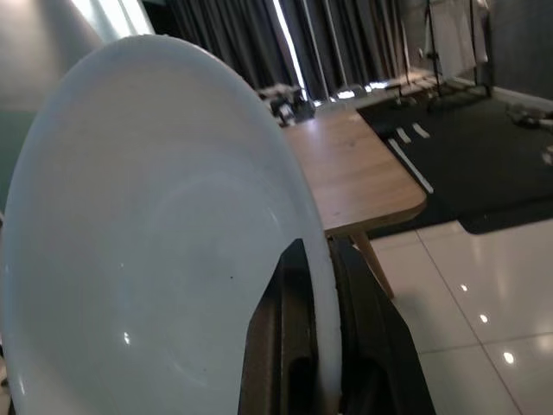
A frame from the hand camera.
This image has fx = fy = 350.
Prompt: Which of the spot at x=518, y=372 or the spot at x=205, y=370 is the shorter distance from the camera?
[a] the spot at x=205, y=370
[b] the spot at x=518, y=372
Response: [a] the spot at x=205, y=370

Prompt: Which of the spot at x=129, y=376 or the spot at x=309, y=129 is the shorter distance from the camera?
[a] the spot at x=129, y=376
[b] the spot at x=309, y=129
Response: [a] the spot at x=129, y=376

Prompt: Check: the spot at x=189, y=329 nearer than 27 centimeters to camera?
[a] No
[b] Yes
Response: [b] Yes

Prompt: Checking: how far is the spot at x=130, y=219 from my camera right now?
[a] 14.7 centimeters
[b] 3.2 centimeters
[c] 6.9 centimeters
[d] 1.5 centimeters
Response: [a] 14.7 centimeters

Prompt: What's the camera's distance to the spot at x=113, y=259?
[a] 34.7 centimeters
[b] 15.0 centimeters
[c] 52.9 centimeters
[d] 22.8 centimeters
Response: [b] 15.0 centimeters

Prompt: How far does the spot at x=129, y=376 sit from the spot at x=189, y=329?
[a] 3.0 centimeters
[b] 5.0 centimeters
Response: [a] 3.0 centimeters

